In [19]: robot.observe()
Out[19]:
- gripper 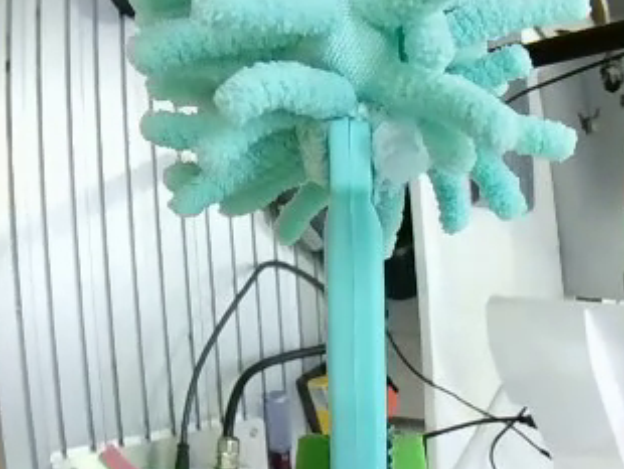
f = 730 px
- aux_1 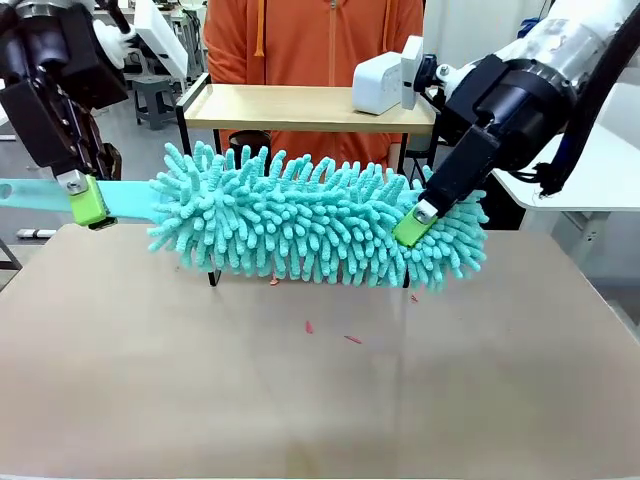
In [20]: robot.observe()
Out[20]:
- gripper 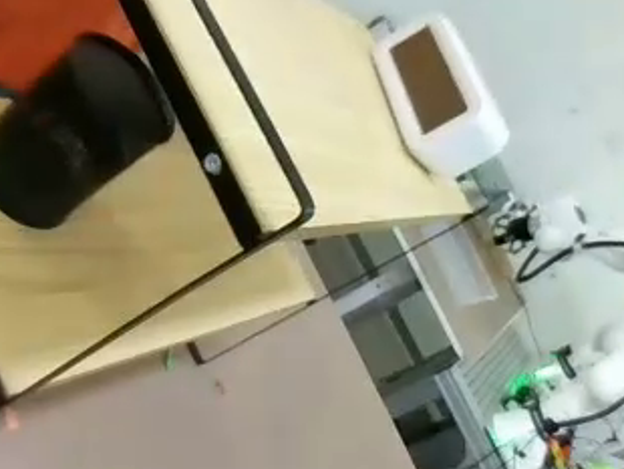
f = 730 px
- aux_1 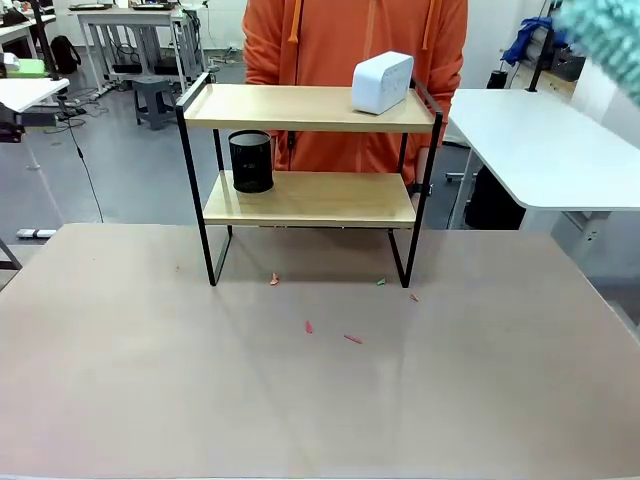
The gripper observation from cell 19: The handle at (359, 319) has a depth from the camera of 12.6 cm.
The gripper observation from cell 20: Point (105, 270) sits 47.7 cm from the camera.
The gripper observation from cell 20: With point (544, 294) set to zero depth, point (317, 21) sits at -299.4 cm.
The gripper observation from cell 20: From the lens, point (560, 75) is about 347.7 cm away.
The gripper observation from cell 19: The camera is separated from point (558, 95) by 97.5 cm.
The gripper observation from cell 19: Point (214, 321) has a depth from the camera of 73.7 cm.
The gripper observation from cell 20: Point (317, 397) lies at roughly 95.4 cm from the camera.
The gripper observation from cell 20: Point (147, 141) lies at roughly 41.8 cm from the camera.
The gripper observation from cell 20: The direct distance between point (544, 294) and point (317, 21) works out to 324.1 cm.
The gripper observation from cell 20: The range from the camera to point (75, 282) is 44.6 cm.
